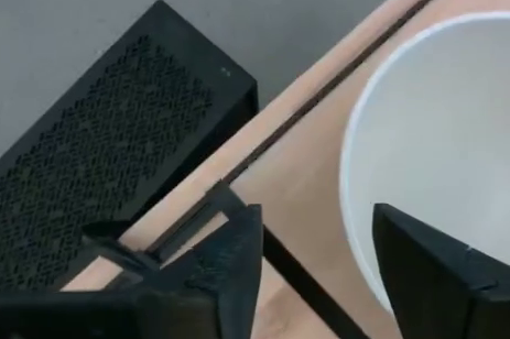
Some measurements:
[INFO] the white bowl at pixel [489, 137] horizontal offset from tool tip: Right: 4.1 in
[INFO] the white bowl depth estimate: 7.8 in
